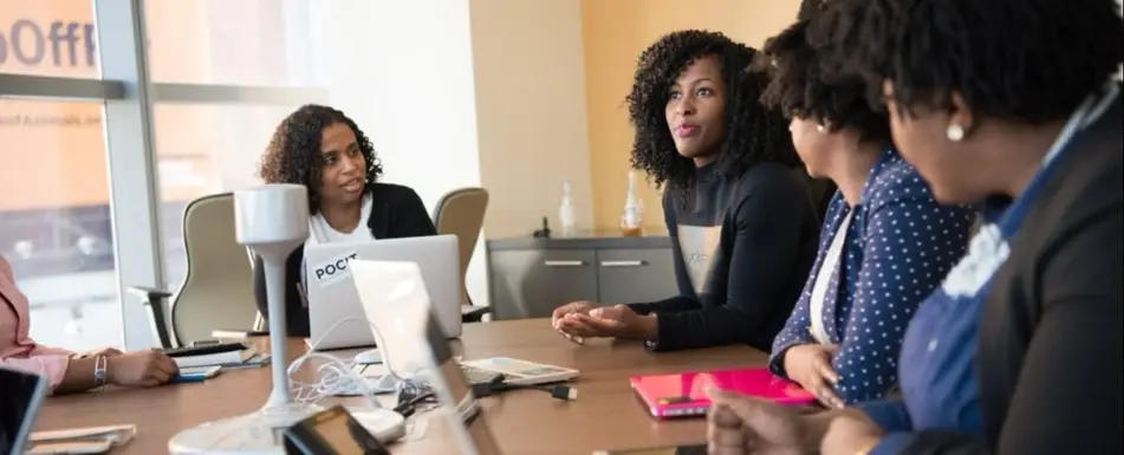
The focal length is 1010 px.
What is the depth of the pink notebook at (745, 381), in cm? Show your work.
Edges: (639, 398), (798, 386)
True size across the line of sight ≈ 25.7 cm
Size in pixels = √((798 - 639)² + (398 - 386)²) = 159 px
Distance from the camera = focal length × true size / size in pixels = 1010 × 25.7 / 159 = 163.3 cm
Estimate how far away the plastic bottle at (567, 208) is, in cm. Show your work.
Edges: (565, 179), (569, 236)
True size across the line of sight ≈ 26.6 cm
Size in pixels = √((569 - 565)² + (236 - 179)²) = 57 px
Distance from the camera = focal length × true size / size in pixels = 1010 × 26.6 / 57 = 471.3 cm
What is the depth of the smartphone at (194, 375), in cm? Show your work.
Edges: (173, 377), (221, 372)
True size across the line of sight ≈ 9.9 cm
Size in pixels = √((221 - 173)² + (377 - 372)²) = 48 px
Distance from the camera = focal length × true size / size in pixels = 1010 × 9.9 / 48 = 208.3 cm
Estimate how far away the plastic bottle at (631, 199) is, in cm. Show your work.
Edges: (631, 169), (631, 236)
True size across the line of sight ≈ 30.1 cm
Size in pixels = 236 - 169 = 67 px
Distance from the camera = focal length × true size / size in pixels = 1010 × 30.1 / 67 = 453.7 cm
